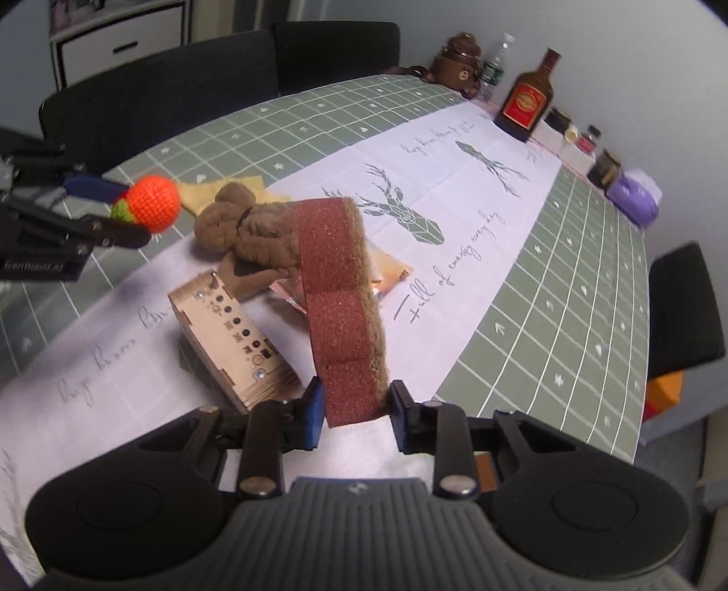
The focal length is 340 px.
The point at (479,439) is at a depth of 8 centimeters.
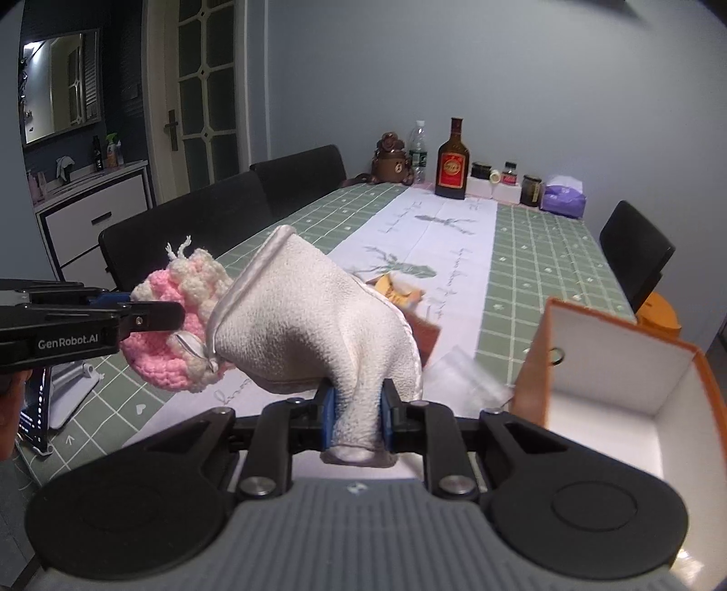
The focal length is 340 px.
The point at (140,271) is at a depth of 50 centimeters.
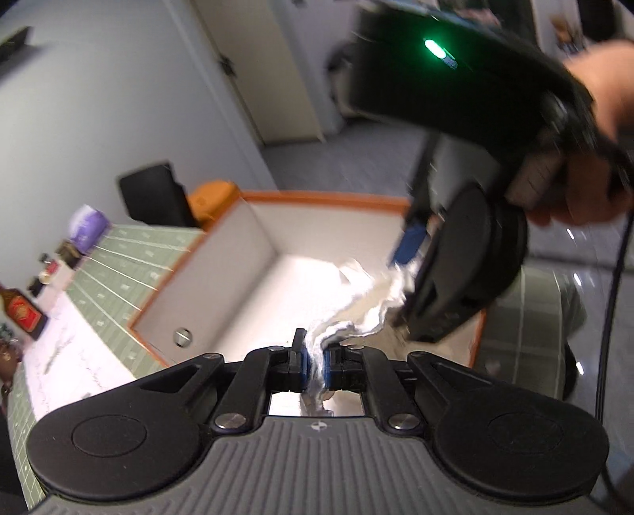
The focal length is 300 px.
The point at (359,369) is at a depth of 10 centimeters.
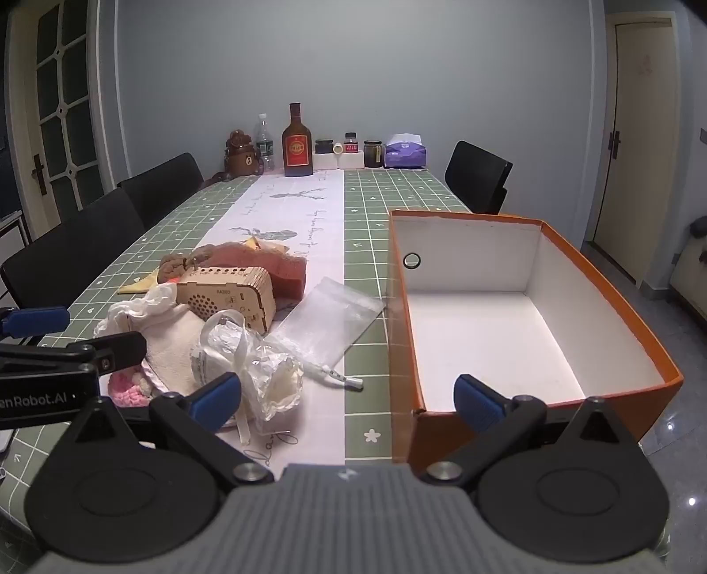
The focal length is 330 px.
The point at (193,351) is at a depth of 27 centimeters.
